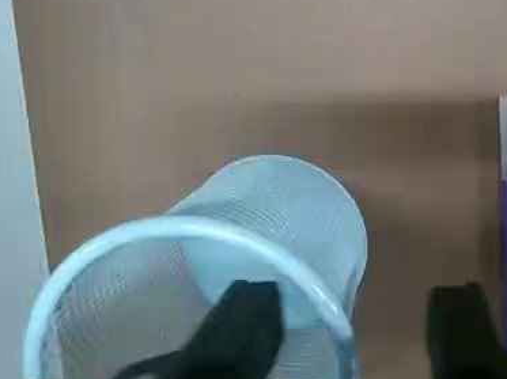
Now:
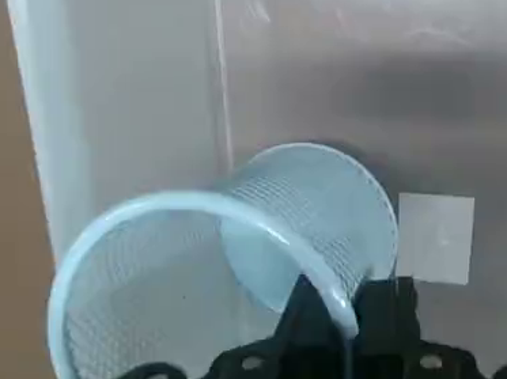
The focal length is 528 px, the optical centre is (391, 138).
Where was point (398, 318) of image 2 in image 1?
on the gripper
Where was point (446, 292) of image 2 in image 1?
out of view
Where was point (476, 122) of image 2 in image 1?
out of view
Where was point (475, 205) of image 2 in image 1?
out of view
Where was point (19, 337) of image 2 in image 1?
out of view
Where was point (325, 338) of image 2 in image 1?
on the gripper
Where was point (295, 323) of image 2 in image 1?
on the gripper
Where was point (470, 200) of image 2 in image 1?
out of view
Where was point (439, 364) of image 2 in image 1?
on the gripper
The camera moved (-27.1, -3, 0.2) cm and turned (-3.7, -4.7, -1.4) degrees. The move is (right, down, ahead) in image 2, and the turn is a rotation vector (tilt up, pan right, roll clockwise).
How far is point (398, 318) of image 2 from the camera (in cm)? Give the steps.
In image 1: it moves with the camera, so can't triangulate
Estimated depth ≈ 12.2 cm
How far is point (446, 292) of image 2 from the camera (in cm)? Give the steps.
In image 1: out of view, so can't triangulate
Estimated depth ≈ 26.2 cm
